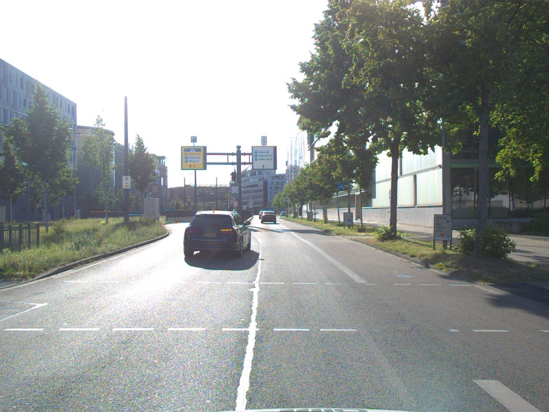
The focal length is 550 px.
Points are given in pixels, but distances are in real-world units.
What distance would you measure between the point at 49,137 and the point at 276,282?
56.3ft

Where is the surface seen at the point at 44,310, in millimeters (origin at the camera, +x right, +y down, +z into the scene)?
(-3573, 1548, 8743)

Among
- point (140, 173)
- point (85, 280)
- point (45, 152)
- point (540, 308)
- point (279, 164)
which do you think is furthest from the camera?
point (279, 164)

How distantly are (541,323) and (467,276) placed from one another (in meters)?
5.35

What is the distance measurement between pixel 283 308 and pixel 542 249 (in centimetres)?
1387

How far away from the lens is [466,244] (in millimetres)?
15121

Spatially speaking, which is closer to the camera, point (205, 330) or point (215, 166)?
point (205, 330)

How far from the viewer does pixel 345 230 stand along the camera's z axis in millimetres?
37645

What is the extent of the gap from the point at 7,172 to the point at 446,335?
1810 inches

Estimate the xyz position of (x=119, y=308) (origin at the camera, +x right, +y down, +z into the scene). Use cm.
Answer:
(-246, 156, 892)

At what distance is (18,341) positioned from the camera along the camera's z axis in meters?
6.71

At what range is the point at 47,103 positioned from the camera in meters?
26.2

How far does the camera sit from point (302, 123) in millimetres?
26955

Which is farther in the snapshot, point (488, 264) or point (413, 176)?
point (413, 176)

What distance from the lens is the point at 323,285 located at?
1177 cm

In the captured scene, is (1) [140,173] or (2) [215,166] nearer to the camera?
(1) [140,173]

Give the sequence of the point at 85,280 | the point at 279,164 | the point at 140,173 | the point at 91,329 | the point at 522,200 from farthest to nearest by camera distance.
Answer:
the point at 279,164 > the point at 140,173 > the point at 522,200 > the point at 85,280 > the point at 91,329

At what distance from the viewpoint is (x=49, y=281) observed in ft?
40.0

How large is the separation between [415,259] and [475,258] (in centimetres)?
266

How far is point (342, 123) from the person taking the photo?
22.3m

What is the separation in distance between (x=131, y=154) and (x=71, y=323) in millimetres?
40103

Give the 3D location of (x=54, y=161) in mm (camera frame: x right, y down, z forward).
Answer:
(-10188, -1968, 26082)

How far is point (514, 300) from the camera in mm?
10090
